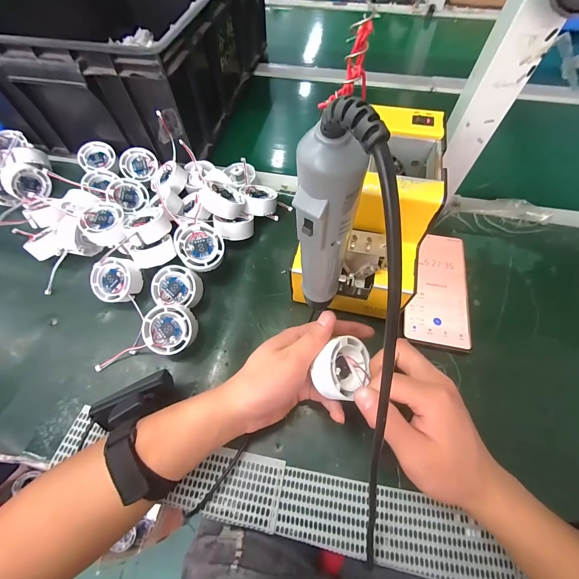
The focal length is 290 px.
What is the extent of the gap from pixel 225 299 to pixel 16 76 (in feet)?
1.325

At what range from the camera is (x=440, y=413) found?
0.681 ft

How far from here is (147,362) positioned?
33.8 cm

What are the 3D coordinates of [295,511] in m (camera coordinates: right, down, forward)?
(0.005, 0.202, 0.264)

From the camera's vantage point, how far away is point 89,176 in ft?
1.398

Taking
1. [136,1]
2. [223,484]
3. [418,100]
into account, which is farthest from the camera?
[418,100]

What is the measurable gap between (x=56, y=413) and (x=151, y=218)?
0.243 metres

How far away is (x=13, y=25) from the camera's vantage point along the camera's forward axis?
47.3cm

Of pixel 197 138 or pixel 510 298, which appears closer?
pixel 510 298

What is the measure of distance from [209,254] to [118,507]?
0.818 feet

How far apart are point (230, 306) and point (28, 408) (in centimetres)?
23.8

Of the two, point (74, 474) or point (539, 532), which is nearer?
point (539, 532)

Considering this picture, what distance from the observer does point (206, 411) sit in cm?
23.6

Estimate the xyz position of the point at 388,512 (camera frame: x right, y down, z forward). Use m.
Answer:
(0.089, 0.200, 0.260)

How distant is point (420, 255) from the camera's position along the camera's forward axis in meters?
0.381

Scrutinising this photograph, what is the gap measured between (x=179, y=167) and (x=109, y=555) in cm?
80.8

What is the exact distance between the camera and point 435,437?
0.203 metres

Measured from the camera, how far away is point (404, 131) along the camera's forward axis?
0.292m

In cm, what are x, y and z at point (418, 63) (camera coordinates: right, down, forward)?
(38.0, -66.4, 85.0)

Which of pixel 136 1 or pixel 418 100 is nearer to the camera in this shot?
pixel 136 1

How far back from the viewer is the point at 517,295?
0.360m

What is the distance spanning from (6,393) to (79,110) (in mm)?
416

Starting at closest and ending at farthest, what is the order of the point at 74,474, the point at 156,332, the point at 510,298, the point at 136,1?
the point at 74,474 → the point at 156,332 → the point at 510,298 → the point at 136,1
